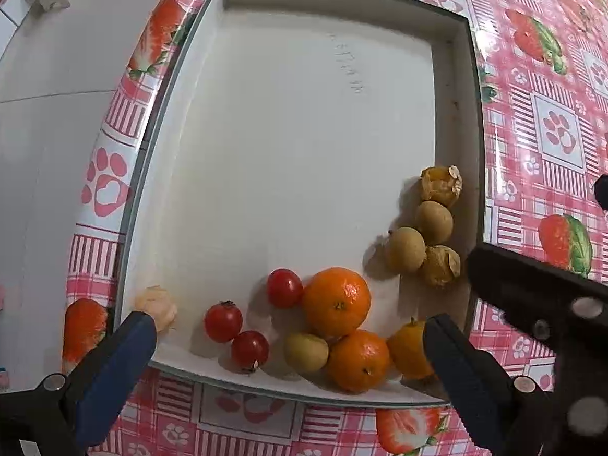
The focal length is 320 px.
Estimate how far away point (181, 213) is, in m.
0.21
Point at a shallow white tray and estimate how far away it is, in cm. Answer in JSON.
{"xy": [306, 102], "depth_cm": 21.8}
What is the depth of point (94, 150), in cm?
17.4
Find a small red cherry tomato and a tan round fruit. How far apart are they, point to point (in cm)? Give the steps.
Small red cherry tomato: pixel (251, 349), depth ≈ 17.8 cm
Tan round fruit: pixel (433, 219), depth ≈ 18.3 cm
Gap in the image plane ≈ 13.4 cm
Depth gap = 18.3 − 17.8 = 0.5 cm
Total distance = √(gap in the image plane² + depth gap²) = √(13.4² + 0.5²) = 13.4 cm
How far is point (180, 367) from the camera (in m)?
0.17
